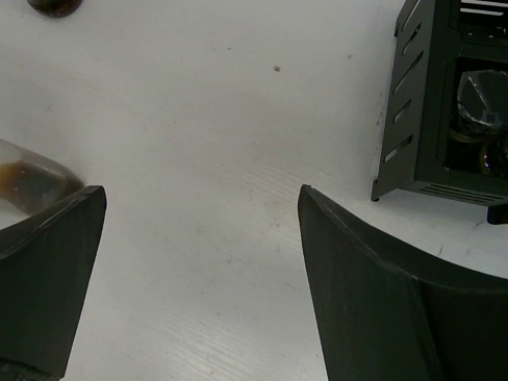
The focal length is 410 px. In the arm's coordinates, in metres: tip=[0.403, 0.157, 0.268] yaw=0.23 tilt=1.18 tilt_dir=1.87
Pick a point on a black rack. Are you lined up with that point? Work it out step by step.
Black rack: pixel (410, 83)
Where the gripper would land, going straight down: (253, 242)
Offset right in the picture ≈ 0.126 m
Offset up in the picture ≈ 0.108 m
Picture right, in the arm's axes = (cos(yaw), sin(yaw)) = (cos(0.23), sin(0.23)) = (0.974, 0.228)
Picture up, in the arm's axes = (-sin(yaw), cos(yaw)) = (-0.228, 0.974)
Move = offset right × picture right + offset up × picture up = 0.126 × (0.974, 0.228) + 0.108 × (-0.228, 0.974) = (0.098, 0.134) m
New position = tip + move = (0.403, 0.157) + (0.098, 0.134) = (0.501, 0.291) m
Distance to move = √(0.098² + 0.134²) = 0.166 m
Lined up (within 0.02 m)? 0.166 ≥ 0.02, so no
